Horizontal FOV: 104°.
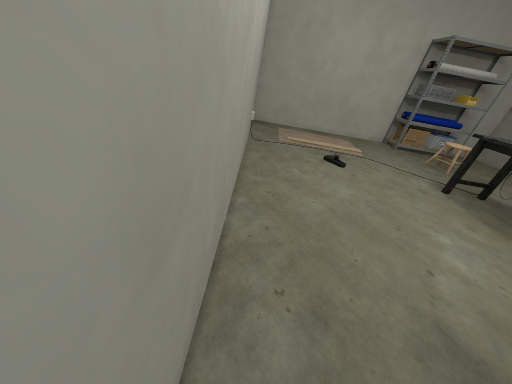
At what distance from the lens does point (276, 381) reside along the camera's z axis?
584 millimetres

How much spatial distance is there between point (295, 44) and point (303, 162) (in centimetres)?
219.8

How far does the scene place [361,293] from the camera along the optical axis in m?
0.886

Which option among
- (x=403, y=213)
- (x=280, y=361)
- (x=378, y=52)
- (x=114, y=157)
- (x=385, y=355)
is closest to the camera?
(x=114, y=157)

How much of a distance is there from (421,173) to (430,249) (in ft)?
5.796

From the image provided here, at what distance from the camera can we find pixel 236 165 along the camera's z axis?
139.3 centimetres

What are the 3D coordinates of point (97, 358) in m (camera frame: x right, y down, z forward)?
(-0.130, 0.137, 0.165)

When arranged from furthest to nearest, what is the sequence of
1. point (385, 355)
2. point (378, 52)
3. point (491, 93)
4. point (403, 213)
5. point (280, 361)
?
point (491, 93), point (378, 52), point (403, 213), point (385, 355), point (280, 361)

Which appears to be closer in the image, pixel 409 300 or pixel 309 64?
pixel 409 300

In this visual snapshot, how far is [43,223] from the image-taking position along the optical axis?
0.102 meters

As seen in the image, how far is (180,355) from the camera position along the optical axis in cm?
50.8

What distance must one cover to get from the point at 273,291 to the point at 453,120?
459.5cm

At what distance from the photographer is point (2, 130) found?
0.079 meters

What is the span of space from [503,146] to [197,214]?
8.263ft

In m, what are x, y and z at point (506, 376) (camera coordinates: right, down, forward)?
(0.867, 0.639, 0.695)

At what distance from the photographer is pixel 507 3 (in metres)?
2.802

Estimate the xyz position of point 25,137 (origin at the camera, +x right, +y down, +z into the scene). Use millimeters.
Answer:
(-101, -24, 88)

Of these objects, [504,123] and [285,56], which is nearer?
[285,56]

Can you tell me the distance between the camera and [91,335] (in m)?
0.153

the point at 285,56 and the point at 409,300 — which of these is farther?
the point at 285,56

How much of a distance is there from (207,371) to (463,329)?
1016mm

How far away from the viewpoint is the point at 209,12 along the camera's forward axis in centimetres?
30.4

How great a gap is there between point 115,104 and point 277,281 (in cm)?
87.8
